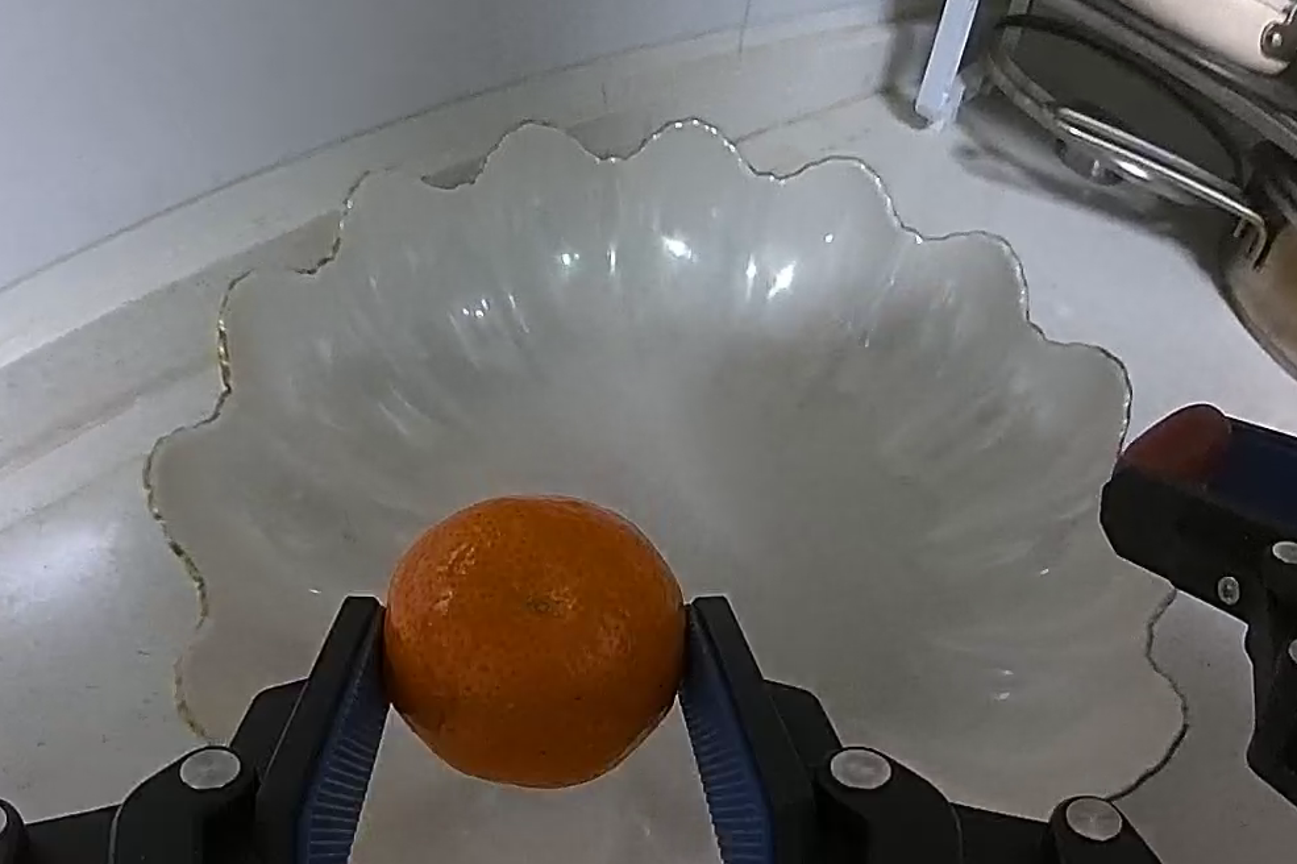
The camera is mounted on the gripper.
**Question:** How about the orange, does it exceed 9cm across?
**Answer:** nope

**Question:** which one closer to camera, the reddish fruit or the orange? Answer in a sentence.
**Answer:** Weighing the reddish fruit against the orange for camera distance, the nearer is the orange.

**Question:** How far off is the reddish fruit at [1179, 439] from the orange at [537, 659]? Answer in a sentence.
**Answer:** The real-world distance between the orange and the reddish fruit is approximately 13.3cm.

